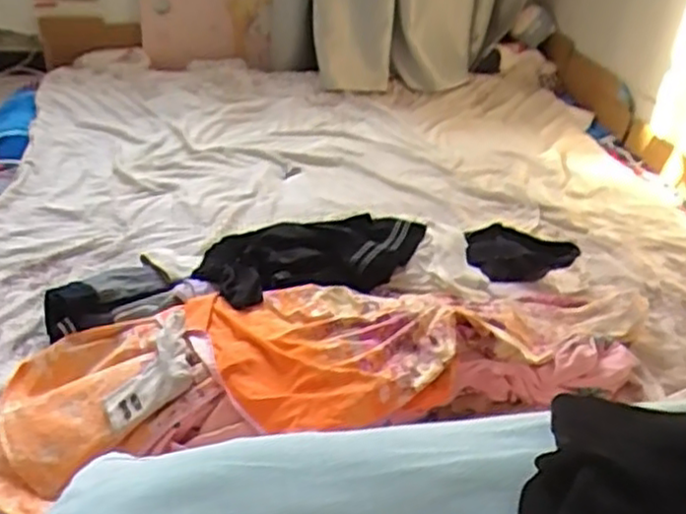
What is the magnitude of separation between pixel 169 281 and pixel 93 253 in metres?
0.320

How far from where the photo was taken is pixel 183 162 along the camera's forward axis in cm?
181.8

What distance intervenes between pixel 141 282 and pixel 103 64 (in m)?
1.248

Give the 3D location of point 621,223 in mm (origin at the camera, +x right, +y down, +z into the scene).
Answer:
(644, -79, 1689)

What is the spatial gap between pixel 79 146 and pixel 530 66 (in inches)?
54.03

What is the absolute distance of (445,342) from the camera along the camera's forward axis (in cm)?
101.6

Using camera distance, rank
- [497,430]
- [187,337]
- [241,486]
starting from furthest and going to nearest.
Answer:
[187,337] > [497,430] > [241,486]

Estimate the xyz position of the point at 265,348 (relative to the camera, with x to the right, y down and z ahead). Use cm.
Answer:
(-11.0, 12.9, 101.4)

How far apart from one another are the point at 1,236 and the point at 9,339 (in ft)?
1.096

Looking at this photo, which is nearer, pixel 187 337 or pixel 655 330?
pixel 187 337

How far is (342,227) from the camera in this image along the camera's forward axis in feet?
4.379

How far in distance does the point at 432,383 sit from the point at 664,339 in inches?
23.04

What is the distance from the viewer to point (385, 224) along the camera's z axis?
1.331m

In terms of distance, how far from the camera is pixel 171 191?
1715mm

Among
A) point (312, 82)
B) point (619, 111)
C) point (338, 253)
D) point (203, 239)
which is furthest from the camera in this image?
point (312, 82)

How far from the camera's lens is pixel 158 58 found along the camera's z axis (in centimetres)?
255.6

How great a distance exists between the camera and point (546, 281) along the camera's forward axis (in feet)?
4.681

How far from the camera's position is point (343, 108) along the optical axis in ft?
6.789

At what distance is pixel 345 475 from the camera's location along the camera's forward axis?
47.7 cm

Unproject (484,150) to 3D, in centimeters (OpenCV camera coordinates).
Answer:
(35.9, -27.2, 184.3)

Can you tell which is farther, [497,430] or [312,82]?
[312,82]

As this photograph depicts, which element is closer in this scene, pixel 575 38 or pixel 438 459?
pixel 438 459

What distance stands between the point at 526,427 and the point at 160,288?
0.818m
